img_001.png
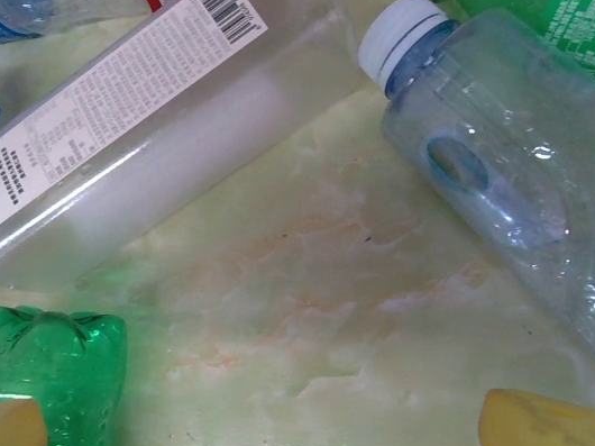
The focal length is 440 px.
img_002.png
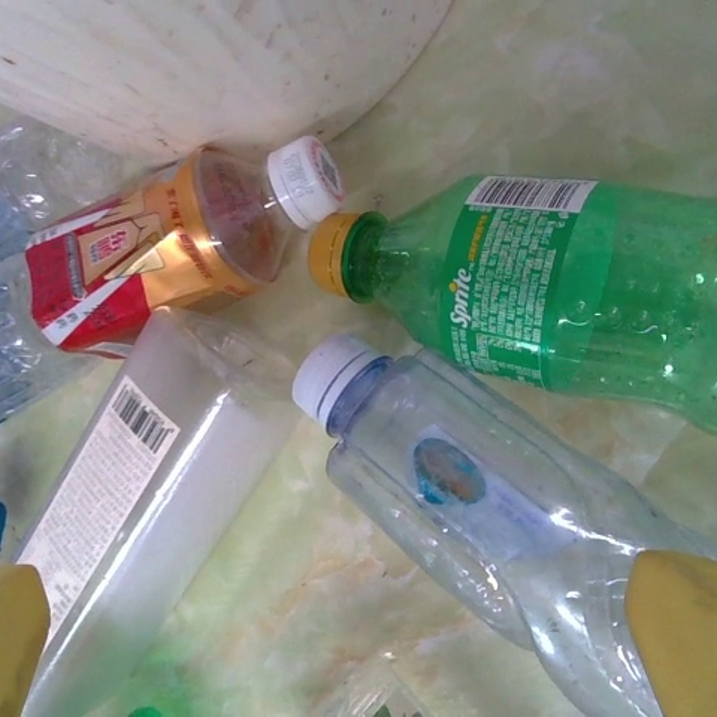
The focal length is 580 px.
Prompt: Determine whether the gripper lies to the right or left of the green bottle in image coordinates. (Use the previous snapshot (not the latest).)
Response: right

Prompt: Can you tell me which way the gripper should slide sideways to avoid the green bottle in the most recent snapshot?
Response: left

